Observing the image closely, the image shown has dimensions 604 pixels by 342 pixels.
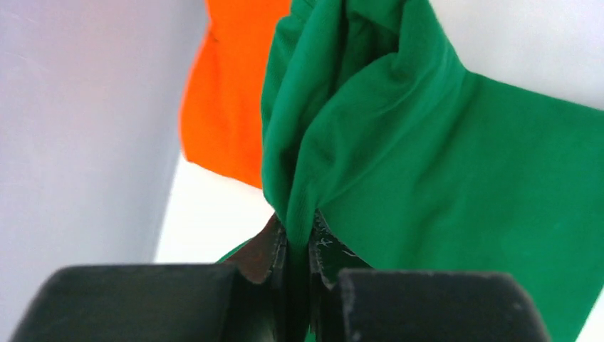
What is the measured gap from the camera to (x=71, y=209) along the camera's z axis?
397mm

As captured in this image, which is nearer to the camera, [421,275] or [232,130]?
[421,275]

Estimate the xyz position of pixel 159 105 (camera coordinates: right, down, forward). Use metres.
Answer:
(-0.203, -0.092, 0.455)

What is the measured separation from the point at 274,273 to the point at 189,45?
45.5 centimetres

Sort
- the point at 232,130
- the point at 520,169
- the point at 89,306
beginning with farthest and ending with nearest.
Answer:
the point at 232,130 > the point at 520,169 > the point at 89,306

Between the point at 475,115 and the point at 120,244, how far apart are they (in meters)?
0.496

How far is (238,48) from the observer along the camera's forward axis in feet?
1.106

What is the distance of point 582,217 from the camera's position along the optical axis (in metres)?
0.183

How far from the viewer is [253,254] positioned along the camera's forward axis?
8.6cm

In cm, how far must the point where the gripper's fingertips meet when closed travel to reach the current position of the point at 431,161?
11.4

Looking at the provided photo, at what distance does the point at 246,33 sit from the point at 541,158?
293 millimetres

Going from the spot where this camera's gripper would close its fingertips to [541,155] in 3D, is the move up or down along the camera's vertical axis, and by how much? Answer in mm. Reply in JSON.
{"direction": "up", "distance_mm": 26}

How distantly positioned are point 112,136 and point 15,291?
22.1cm

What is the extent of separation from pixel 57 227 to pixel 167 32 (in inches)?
11.81

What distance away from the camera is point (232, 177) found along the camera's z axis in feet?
1.114

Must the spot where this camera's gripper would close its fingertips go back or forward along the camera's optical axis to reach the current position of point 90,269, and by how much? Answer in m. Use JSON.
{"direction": "back", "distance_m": 0.115}

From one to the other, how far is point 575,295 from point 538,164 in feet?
0.272

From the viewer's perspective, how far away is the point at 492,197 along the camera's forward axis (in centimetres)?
20.2

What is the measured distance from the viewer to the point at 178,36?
45.1cm

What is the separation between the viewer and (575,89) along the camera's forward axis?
203 mm

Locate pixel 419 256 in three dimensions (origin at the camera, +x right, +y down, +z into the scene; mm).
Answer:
(84, 60, 206)

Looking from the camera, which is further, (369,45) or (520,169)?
(520,169)

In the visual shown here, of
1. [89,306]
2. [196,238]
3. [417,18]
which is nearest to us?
[89,306]

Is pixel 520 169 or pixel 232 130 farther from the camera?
pixel 232 130

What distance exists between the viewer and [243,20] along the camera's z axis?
0.340m

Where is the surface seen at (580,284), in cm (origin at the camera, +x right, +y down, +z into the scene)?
(17.5, 7.3, 18.1)

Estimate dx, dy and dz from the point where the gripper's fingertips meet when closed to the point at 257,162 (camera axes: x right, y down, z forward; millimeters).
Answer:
(-38, -25, 165)
